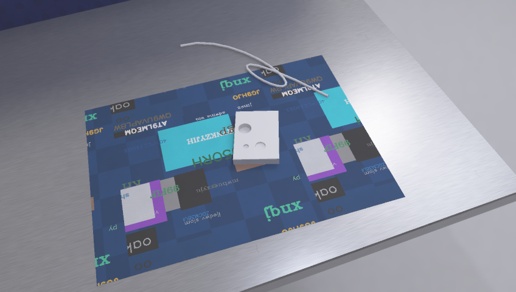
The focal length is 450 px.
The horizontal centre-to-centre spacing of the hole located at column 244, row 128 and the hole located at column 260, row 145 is 4.3 cm.
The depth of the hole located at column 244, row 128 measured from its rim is 0.9 cm.
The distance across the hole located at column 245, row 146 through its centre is 0.9 cm.
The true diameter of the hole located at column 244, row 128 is 2.1 cm.
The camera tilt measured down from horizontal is 52 deg.
